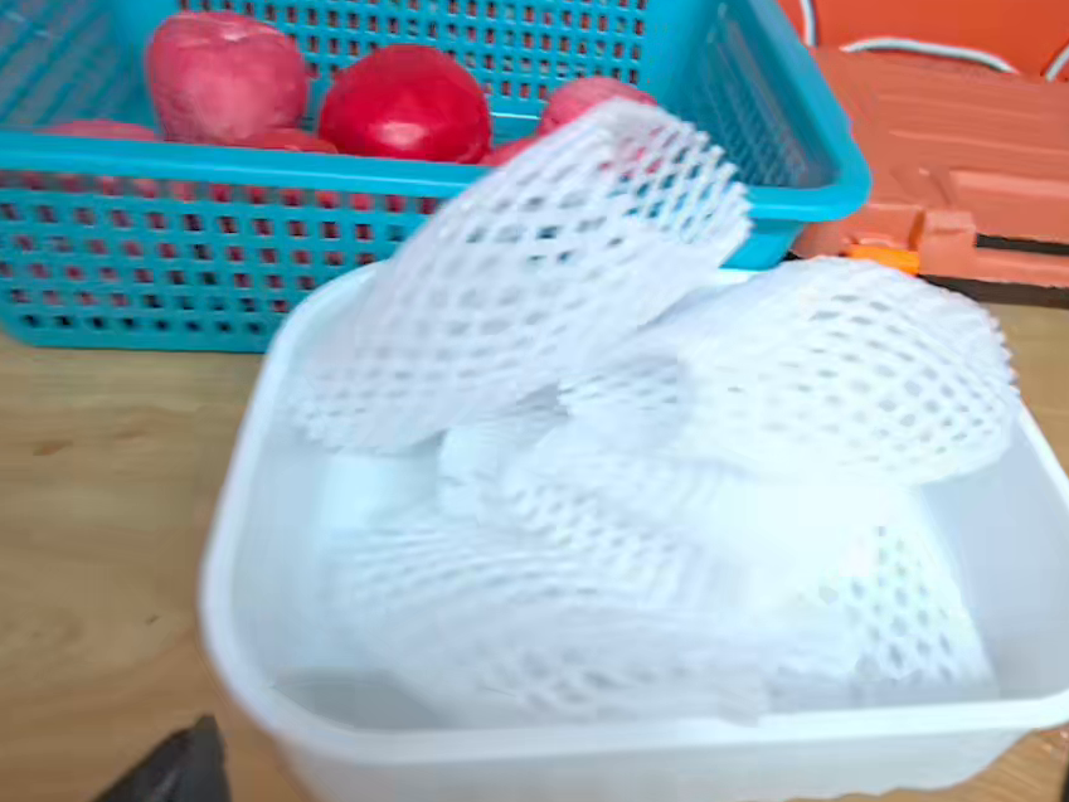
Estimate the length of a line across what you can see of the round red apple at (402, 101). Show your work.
True size ≈ 7.0 cm
Edge pixels: (326, 94), (489, 109)
Size in the image = √((489 − 326)² + (109 − 94)²) = 164 px
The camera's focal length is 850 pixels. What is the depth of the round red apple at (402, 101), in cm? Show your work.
Distance = focal length × true size ÷ size in the image = 850 × 7.0 ÷ 164 = 36.3 cm
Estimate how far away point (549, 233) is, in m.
0.199
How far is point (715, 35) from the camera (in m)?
0.453
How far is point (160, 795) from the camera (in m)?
0.084
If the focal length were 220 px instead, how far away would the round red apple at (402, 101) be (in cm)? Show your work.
Distance = focal length × true size ÷ size in the image = 220 × 7.0 ÷ 164 = 9.4 cm
